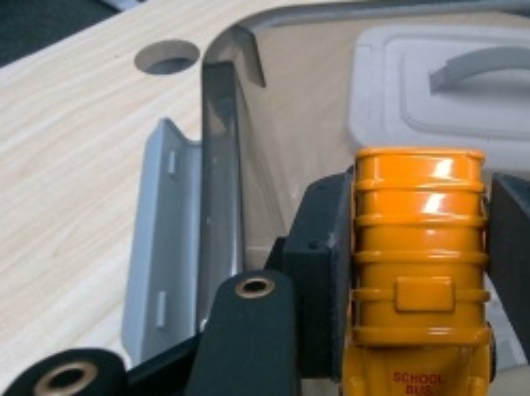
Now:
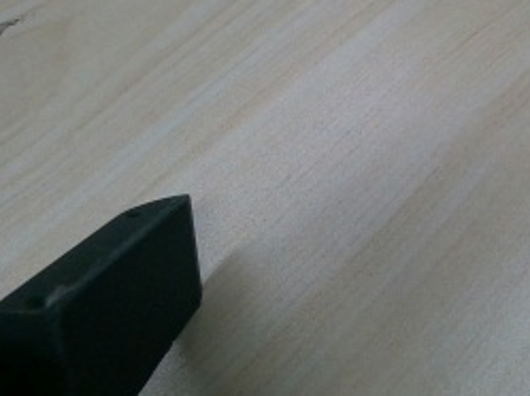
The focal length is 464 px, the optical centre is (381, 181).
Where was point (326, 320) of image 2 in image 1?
out of view
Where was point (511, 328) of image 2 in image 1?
out of view
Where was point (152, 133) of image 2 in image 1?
out of view
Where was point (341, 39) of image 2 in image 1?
out of view
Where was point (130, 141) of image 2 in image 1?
out of view
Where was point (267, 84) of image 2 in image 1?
out of view
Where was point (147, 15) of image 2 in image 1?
out of view
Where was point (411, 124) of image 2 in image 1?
out of view
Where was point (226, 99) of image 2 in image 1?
out of view
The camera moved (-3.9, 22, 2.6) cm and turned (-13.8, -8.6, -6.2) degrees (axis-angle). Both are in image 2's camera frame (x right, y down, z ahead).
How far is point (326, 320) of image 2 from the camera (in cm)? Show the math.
Match in image 1: out of view, so can't triangulate
Estimated depth ≈ 9.6 cm
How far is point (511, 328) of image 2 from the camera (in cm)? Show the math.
Match in image 1: out of view, so can't triangulate
Estimated depth ≈ 9.5 cm
